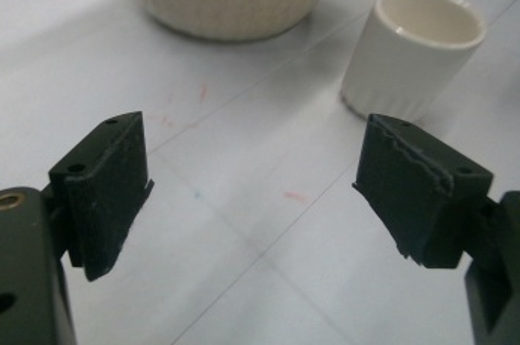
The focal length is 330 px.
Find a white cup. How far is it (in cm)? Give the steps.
Pixel: (409, 56)
Edges: (361, 37), (455, 75)
Apparent size = √((455 - 361)² + (75 - 37)²) = 101 px
Actual size ≈ 5.8 cm
Depth = focal length × actual size / apparent size = 330 × 5.8 / 101 = 19.0 cm
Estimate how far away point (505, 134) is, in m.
0.232
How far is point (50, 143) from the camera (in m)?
0.203
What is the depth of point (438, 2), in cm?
20.2
